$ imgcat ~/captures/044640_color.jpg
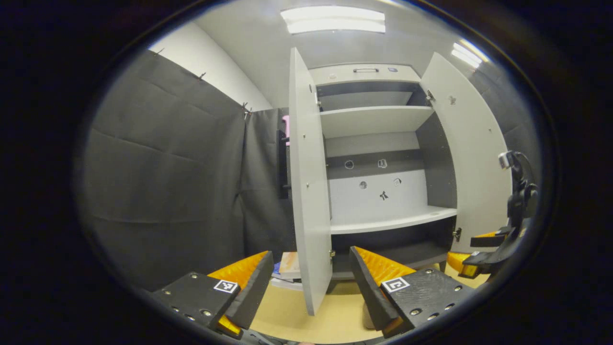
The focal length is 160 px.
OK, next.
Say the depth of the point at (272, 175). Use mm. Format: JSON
{"estimate_mm": 1156}
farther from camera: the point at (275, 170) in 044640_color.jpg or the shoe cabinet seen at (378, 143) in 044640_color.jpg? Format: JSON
{"estimate": "point at (275, 170) in 044640_color.jpg"}
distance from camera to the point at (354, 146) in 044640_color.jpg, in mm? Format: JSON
{"estimate_mm": 779}
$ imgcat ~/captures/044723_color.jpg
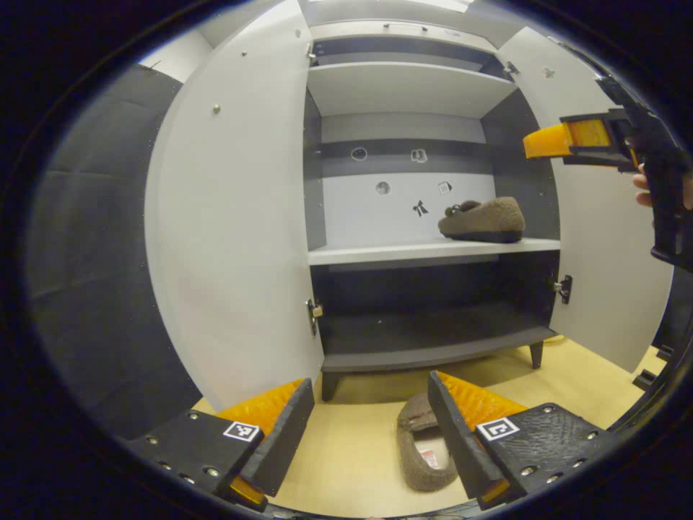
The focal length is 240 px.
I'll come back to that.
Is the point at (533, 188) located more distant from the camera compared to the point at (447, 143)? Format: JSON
{"estimate": false}
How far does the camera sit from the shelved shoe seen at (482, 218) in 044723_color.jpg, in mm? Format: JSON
{"estimate_mm": 358}
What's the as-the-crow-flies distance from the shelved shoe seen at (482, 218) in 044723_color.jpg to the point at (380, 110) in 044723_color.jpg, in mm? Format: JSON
{"estimate_mm": 512}
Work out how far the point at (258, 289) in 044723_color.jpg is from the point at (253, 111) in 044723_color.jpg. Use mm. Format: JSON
{"estimate_mm": 204}
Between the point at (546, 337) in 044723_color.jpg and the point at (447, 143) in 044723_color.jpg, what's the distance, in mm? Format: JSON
{"estimate_mm": 654}
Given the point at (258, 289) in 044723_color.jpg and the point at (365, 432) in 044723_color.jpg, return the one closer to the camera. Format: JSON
{"estimate": "point at (258, 289) in 044723_color.jpg"}
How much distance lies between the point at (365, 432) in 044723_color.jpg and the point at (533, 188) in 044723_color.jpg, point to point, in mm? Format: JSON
{"estimate_mm": 666}
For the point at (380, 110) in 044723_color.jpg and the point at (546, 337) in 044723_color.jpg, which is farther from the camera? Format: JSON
{"estimate": "point at (380, 110) in 044723_color.jpg"}
